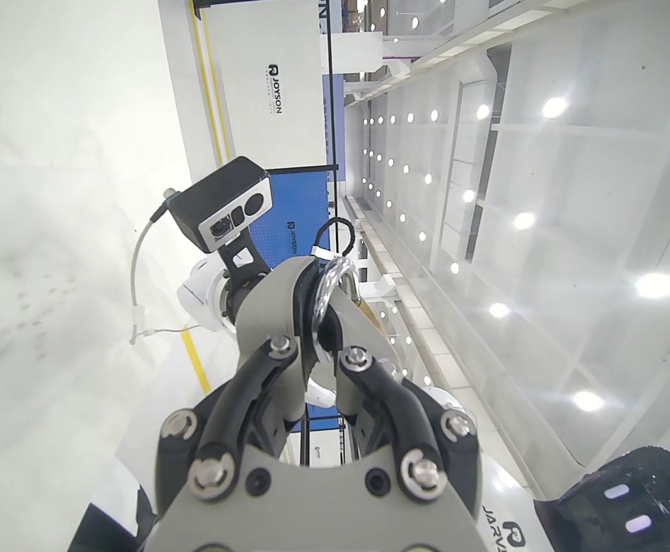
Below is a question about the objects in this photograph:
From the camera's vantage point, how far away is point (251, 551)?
0.05 meters

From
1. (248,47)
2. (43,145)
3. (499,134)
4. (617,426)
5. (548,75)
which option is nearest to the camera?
(43,145)

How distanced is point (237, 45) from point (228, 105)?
0.46 meters

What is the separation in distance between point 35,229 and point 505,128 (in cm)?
548.0

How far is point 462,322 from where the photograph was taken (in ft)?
17.84

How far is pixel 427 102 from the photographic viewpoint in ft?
19.32

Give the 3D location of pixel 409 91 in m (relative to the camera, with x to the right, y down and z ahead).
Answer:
(1.666, -4.147, 6.384)

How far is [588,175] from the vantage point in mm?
3371

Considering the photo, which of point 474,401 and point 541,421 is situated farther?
point 474,401

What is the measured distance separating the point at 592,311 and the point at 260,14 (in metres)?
4.73

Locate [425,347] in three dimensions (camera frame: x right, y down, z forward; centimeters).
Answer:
(185.9, 145.2, 575.8)

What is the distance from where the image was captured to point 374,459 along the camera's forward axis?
0.207 feet

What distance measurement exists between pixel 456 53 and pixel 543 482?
693.4 cm

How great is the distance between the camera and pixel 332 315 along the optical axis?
0.367 ft

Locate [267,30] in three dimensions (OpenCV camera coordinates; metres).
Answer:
(-0.535, -1.957, 2.200)

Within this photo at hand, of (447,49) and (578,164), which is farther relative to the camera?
(447,49)

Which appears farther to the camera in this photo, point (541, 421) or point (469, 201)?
point (469, 201)

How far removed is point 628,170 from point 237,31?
4154 millimetres

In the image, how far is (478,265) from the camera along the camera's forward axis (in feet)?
16.78

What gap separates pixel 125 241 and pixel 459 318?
19.355ft

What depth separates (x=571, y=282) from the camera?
366.9cm

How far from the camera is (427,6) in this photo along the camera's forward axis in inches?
194.50

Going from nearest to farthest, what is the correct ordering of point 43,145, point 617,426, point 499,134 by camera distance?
point 43,145
point 617,426
point 499,134
